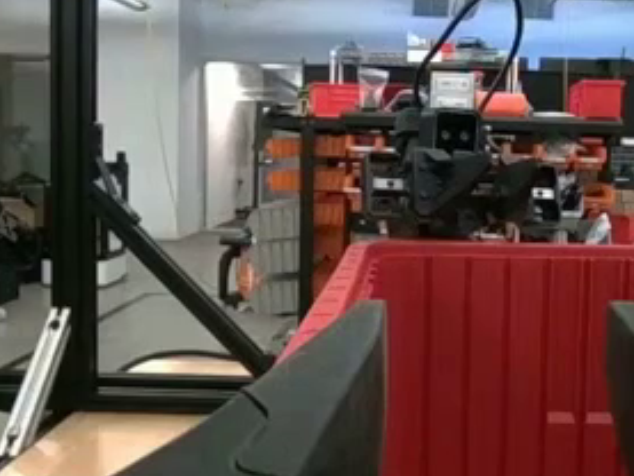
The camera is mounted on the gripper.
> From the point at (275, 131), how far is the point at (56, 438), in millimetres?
2230 millimetres
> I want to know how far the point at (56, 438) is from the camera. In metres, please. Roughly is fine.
0.74 metres
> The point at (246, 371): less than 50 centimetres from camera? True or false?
false
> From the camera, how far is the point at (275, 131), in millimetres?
2884 millimetres
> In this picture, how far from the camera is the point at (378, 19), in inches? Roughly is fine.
216 inches
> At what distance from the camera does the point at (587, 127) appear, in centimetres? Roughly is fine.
219 centimetres
